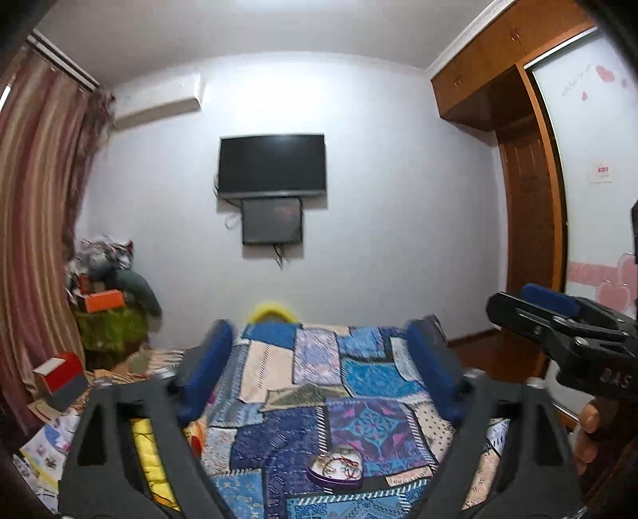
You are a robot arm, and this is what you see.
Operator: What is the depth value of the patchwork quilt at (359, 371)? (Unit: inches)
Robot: 32.0 inches
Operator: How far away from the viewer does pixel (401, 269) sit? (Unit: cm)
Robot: 177.5 centimeters
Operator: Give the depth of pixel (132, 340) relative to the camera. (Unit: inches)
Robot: 49.0 inches
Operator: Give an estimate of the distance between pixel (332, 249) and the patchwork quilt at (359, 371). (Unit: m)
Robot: 1.003 meters
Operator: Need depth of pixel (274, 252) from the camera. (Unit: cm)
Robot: 164.9 centimeters
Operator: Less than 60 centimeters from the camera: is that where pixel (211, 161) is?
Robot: no
